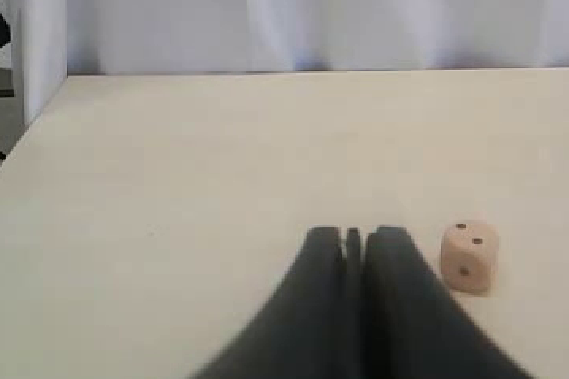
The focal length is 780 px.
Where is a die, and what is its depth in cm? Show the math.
Location: (469, 249)
Endpoints: (462, 291), (474, 221)
Apparent span = sqrt((474 - 462)**2 + (291 - 221)**2) = 71 px
Real span ~ 3.9 cm
Depth = focal length * real span / apparent span = 780 * 3.9 / 71 = 42.8 cm
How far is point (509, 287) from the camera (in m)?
0.439
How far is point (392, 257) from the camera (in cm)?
10.3
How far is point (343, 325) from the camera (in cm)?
8.6
